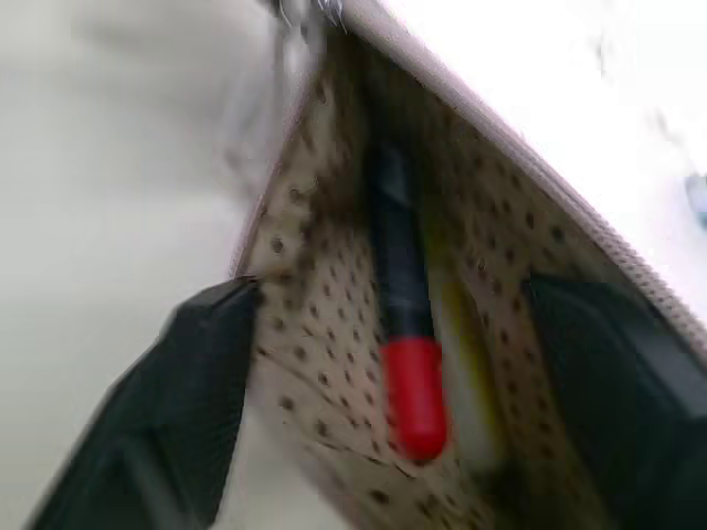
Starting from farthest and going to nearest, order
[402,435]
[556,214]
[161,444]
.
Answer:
[402,435], [556,214], [161,444]

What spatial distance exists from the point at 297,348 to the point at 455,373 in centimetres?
5.9

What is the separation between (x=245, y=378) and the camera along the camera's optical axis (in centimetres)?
8.8

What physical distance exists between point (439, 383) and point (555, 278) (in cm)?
5.8

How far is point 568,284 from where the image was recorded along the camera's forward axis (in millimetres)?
79

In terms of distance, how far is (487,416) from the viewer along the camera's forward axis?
0.132m

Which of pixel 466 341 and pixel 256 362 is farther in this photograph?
pixel 466 341

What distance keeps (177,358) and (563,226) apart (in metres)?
0.072

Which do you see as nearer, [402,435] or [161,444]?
[161,444]

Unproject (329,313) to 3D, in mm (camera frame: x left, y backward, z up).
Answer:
(5, -123, -14)

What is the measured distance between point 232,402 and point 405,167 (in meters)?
0.094

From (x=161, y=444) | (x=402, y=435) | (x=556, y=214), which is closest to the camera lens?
(x=161, y=444)

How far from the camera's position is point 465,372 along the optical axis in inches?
5.57

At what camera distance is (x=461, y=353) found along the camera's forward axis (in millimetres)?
144

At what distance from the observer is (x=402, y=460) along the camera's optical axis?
11.5 centimetres

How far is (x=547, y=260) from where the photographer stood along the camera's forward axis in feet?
0.290

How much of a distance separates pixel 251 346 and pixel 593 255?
6.8 centimetres

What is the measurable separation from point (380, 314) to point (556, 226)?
0.063 metres

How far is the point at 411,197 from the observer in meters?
0.141

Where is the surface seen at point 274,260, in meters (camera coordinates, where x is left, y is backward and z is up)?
(0.018, -0.108, 0.001)

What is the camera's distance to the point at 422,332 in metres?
0.132

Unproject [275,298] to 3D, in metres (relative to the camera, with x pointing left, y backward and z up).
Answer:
(0.018, -0.109, -0.008)

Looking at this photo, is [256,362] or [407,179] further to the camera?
[407,179]
